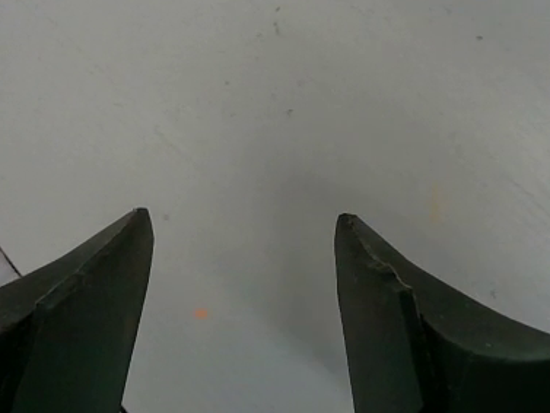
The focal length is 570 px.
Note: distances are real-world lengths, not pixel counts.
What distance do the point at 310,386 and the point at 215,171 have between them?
0.087m

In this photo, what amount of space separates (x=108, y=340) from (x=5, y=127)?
0.188 m

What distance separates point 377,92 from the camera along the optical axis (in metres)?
0.204

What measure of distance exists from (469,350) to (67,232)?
21.5 centimetres

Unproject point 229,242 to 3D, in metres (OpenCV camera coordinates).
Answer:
(-0.017, 0.014, 0.222)

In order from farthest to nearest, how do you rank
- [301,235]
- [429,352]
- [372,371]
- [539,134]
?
[301,235] → [539,134] → [372,371] → [429,352]

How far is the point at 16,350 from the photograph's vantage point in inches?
2.85

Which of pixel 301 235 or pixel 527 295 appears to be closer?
pixel 527 295

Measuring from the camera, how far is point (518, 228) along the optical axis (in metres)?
0.187

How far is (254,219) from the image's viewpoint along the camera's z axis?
21.9cm

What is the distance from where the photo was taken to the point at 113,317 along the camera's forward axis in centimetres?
11.6

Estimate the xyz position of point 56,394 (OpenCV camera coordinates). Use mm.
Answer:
(-33, 28, 86)

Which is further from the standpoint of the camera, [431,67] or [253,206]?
[253,206]

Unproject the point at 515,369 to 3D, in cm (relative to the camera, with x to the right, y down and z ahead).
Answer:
(1.9, 1.3, 4.5)

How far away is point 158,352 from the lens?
0.759 ft

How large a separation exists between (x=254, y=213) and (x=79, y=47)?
0.113 metres

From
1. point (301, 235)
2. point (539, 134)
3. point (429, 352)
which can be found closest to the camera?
point (429, 352)

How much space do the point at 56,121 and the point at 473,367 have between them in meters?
0.236

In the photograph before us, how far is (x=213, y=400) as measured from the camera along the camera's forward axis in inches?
8.76

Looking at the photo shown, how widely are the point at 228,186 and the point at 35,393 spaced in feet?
0.489

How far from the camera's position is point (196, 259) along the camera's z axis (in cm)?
22.7

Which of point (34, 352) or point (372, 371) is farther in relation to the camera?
point (372, 371)

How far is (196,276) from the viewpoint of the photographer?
227 mm
